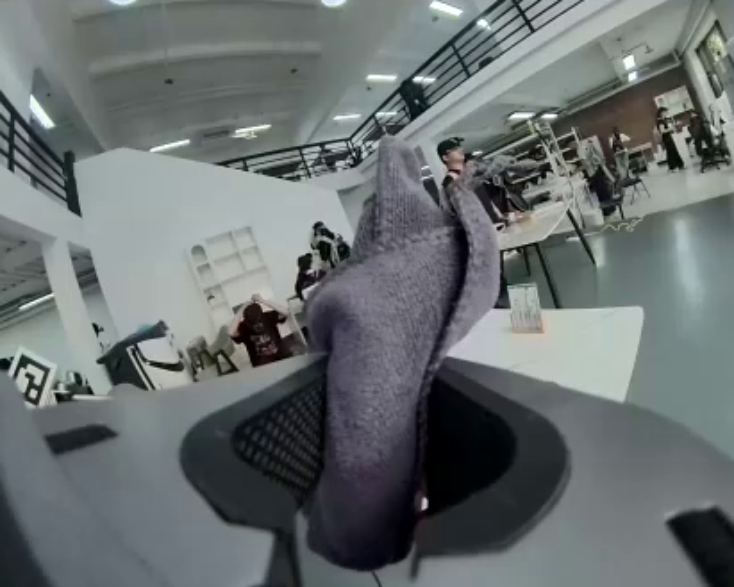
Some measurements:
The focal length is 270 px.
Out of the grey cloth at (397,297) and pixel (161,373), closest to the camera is the grey cloth at (397,297).
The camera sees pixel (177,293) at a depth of 3.33 metres.
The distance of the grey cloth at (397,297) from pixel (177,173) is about 4.58 metres.
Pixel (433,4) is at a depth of 2.73 metres.
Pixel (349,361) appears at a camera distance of 0.09 metres.
